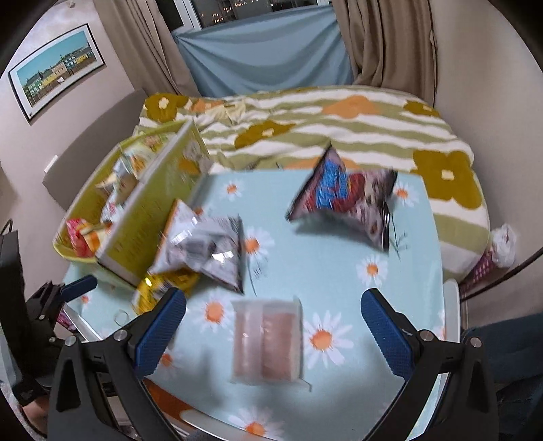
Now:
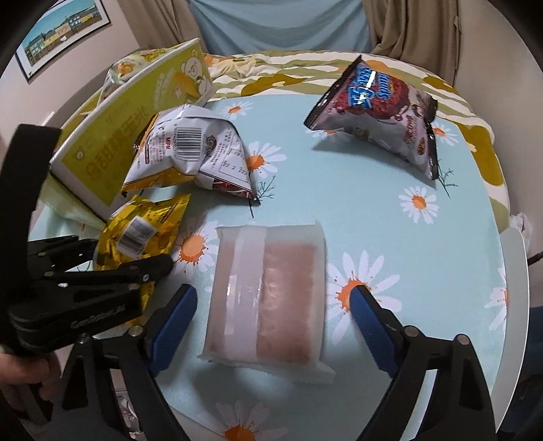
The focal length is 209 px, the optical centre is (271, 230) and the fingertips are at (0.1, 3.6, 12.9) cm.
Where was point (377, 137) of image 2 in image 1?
[341, 220]
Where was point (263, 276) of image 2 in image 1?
[263, 333]
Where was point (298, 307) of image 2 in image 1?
[284, 349]
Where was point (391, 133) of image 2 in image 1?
[350, 220]
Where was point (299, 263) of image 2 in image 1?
[284, 324]
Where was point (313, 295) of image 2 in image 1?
[292, 342]
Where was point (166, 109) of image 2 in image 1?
[176, 199]
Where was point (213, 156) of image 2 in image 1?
[213, 259]
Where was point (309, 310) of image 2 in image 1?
[290, 351]
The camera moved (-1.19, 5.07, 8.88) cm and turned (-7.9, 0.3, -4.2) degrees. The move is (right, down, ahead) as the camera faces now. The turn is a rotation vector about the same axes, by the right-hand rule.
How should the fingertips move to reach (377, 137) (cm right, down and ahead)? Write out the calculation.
Match in image 1: (341, 220)
Lens distortion: too large to triangulate
Estimated depth ~ 17.1 cm
Right of the camera ~ 10.4 cm
Down from the camera ~ -9.2 cm
Offset = (right, down, depth) - fingertips = (10.4, -9.2, 17.1) - (0.1, 3.6, 12.9) = (10.3, -12.8, 4.2) cm
Is that point where the fingertips would close? no
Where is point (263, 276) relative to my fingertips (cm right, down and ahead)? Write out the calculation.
Match in image 1: (263, 333)
Lens distortion: too large to triangulate
Estimated depth ~ 11.8 cm
Right of the camera = (x - centre x) * depth / focal length = (263 - 271) * 11.8 / 209 = -0.5 cm
Down from the camera = (y - centre y) * depth / focal length = (276 - 230) * 11.8 / 209 = 2.6 cm
Offset = (right, down, depth) - fingertips = (-0.5, 2.6, 11.8) - (0.1, 3.6, 12.9) = (-0.6, -1.0, -1.1) cm
Is that point where the fingertips would close? maybe
